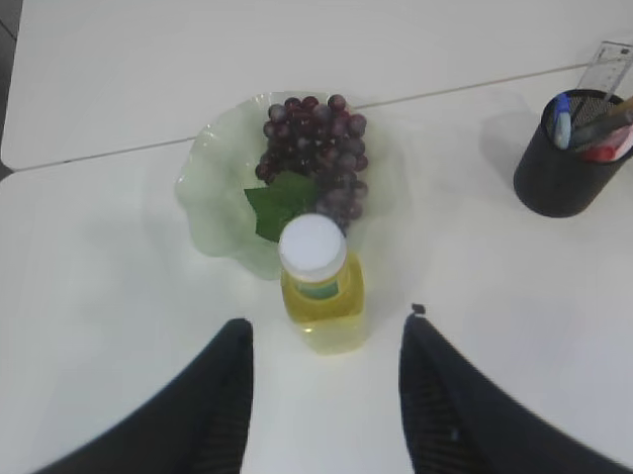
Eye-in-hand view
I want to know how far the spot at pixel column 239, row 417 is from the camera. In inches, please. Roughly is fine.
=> The estimated depth of the spot at pixel column 239, row 417 from the camera is 4 inches.
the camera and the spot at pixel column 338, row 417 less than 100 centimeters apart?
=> yes
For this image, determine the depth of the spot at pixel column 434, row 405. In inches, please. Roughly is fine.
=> Along the camera's viewing axis, the spot at pixel column 434, row 405 is 4 inches out.
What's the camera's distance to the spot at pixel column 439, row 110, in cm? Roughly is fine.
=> The distance from the camera to the spot at pixel column 439, row 110 is 58 centimeters.
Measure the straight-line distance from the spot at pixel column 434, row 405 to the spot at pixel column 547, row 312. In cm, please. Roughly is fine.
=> The estimated distance from the spot at pixel column 547, row 312 to the spot at pixel column 434, row 405 is 43 centimeters.
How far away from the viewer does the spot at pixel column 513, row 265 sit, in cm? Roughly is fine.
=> Seen from the camera, the spot at pixel column 513, row 265 lies at a depth of 49 centimeters.
